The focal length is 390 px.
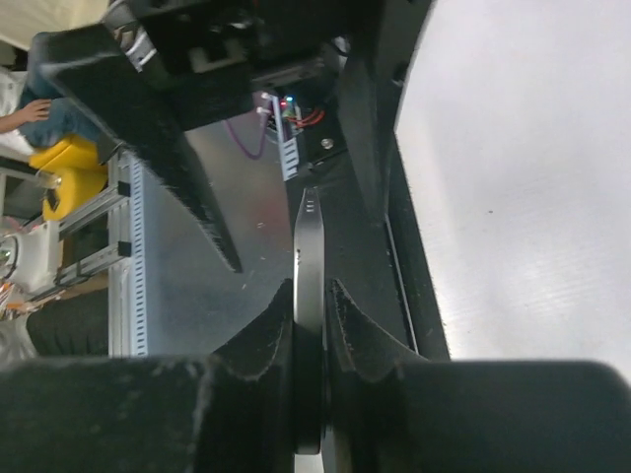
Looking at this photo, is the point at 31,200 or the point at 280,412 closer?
the point at 280,412

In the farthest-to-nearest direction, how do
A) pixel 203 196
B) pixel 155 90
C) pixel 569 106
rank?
pixel 569 106 > pixel 203 196 > pixel 155 90

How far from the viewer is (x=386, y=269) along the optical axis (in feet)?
1.39

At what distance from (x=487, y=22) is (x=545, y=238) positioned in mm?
240

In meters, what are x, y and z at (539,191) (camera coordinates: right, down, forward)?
(0.206, -0.046, 0.352)

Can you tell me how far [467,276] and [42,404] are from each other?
385 mm

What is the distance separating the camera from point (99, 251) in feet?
2.41

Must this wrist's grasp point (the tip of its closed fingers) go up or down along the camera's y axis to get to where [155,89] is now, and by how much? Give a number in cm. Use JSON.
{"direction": "up", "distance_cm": 7.0}

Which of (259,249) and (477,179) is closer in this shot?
(477,179)

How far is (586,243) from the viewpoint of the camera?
1.068 ft

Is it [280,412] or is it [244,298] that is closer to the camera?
[280,412]

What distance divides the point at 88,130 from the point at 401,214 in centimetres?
199.6

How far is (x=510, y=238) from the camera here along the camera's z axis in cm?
36.0

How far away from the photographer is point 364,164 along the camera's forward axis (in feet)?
0.65

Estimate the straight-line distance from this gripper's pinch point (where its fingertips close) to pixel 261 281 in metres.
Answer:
0.38

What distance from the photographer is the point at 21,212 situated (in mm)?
2561

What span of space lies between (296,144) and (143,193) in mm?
363

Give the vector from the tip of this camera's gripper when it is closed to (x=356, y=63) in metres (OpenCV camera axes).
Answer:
(0.019, -0.096, 0.019)

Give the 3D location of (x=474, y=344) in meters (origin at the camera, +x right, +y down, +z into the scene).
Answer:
(0.150, 0.097, 0.363)

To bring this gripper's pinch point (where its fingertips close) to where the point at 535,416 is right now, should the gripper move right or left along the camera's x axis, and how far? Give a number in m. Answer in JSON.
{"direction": "right", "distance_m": 0.019}

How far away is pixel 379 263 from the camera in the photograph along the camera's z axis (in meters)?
0.43

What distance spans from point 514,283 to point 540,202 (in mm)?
78

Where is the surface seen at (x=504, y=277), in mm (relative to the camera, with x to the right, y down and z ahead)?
(175, 33, 357)

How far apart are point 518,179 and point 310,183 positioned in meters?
0.24

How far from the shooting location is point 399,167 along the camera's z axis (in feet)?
1.44

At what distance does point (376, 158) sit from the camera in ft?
0.59

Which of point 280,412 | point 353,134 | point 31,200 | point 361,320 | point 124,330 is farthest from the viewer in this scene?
point 31,200
